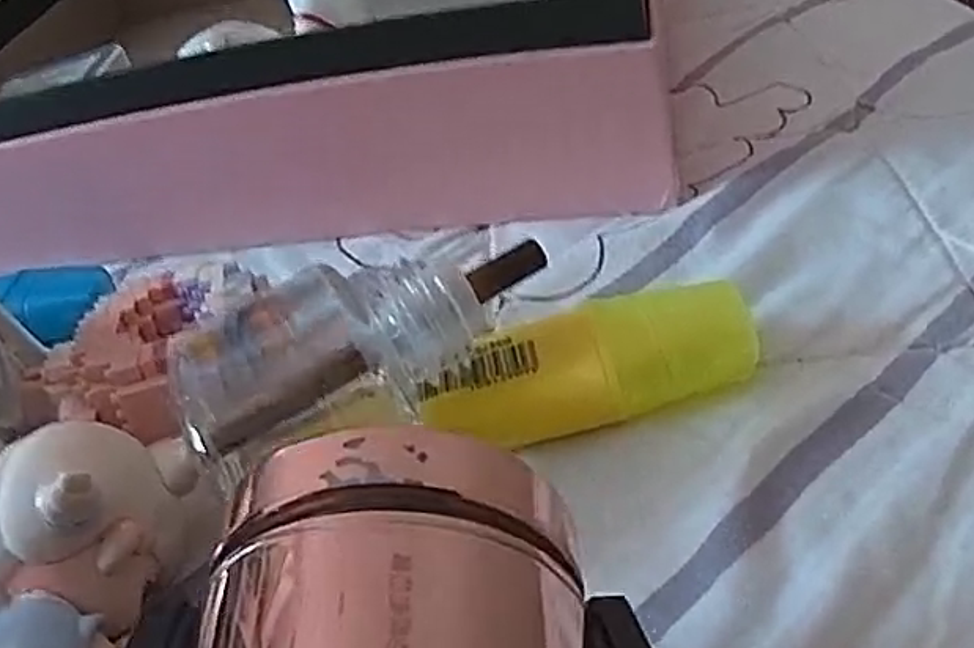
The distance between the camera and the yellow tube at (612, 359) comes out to 18.1 centimetres.
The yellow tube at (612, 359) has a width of 2.3 centimetres.
